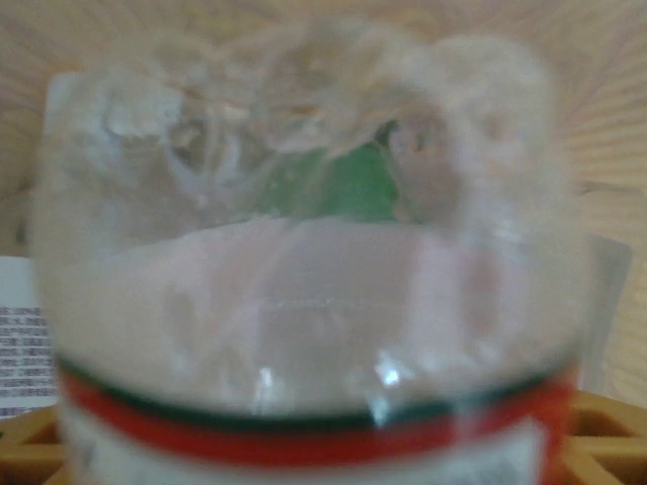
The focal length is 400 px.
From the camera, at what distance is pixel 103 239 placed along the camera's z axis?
11.5cm

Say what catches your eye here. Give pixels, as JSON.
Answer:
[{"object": "clear bottle", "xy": [303, 303]}]

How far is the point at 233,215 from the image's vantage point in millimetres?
121

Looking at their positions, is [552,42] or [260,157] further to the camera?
[552,42]

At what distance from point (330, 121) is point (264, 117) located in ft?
0.066

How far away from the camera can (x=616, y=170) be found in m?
0.181

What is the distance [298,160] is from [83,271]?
2.78 inches

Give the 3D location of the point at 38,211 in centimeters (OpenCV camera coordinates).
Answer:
(-8.1, -0.8, 11.2)

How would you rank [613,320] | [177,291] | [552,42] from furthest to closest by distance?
[613,320] → [552,42] → [177,291]

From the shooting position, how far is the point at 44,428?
0.216ft

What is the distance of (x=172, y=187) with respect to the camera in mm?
117

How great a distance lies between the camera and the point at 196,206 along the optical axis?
0.119 metres

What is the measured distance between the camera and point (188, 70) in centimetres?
11.0

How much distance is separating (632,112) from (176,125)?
0.197 m

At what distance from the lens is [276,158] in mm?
121

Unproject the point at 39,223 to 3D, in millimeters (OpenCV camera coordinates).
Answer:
(-81, -5, 113)

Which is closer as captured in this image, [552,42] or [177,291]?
[177,291]

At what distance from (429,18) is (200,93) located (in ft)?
0.336
